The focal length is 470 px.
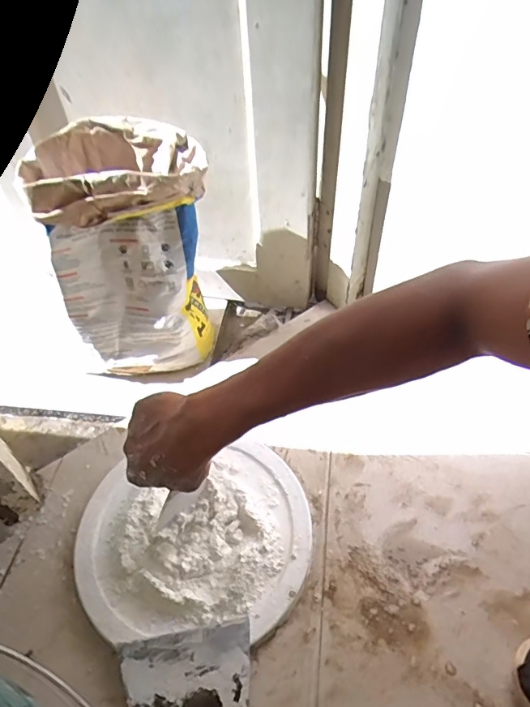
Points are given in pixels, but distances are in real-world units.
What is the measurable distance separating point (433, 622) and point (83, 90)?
927 millimetres

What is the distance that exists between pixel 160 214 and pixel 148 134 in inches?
4.69

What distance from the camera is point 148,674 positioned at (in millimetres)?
511

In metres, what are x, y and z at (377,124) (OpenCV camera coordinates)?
(0.159, -0.325, 0.661)

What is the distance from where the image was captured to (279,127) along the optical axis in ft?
2.325

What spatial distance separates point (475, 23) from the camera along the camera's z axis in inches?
14.91

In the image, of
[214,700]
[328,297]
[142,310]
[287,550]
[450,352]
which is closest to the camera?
[450,352]

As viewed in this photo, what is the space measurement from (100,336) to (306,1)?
0.569 m

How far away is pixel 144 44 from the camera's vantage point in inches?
27.07

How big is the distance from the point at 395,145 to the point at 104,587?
711 mm

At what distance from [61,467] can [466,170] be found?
0.681 metres

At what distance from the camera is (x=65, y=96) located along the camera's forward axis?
0.775m

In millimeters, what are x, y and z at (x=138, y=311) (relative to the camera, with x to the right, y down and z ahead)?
(-210, -70, 777)

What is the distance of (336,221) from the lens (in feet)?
2.731

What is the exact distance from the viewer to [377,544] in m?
0.620

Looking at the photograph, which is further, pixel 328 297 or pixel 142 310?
pixel 328 297

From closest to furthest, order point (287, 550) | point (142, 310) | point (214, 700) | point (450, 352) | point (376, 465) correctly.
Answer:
point (450, 352) → point (214, 700) → point (287, 550) → point (376, 465) → point (142, 310)

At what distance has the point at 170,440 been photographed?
384mm

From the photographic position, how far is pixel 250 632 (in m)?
0.535

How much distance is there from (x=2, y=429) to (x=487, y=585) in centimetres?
82.8

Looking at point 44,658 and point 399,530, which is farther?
point 399,530

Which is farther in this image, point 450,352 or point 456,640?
point 456,640

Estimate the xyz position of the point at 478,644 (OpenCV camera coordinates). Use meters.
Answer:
(0.248, 0.338, 0.541)
